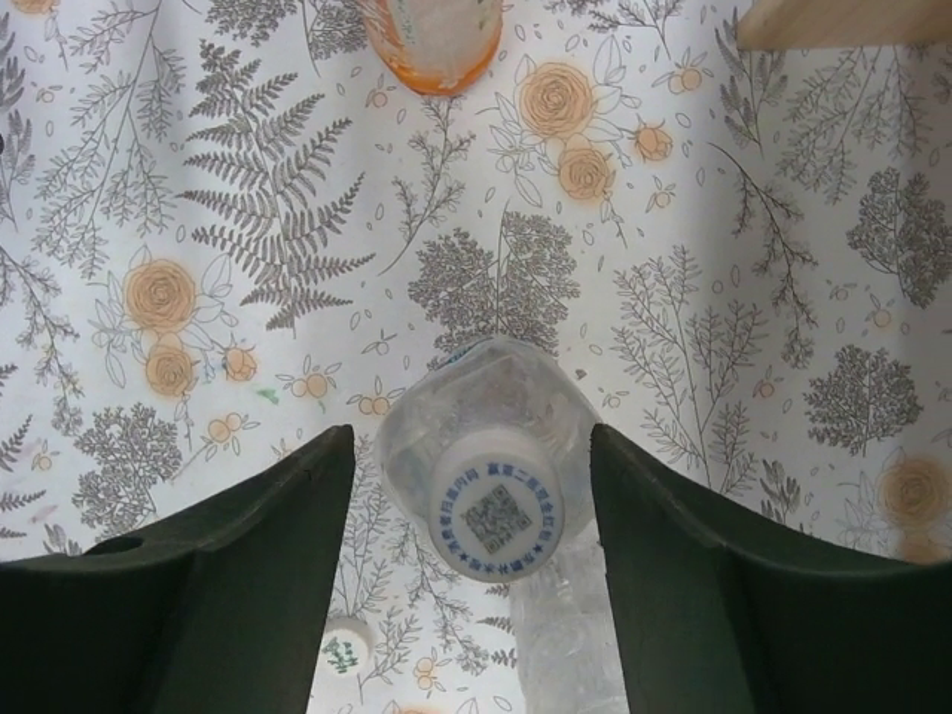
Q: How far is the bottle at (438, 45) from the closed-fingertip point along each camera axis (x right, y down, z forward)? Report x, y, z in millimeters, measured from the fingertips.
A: (-15, -154, 98)
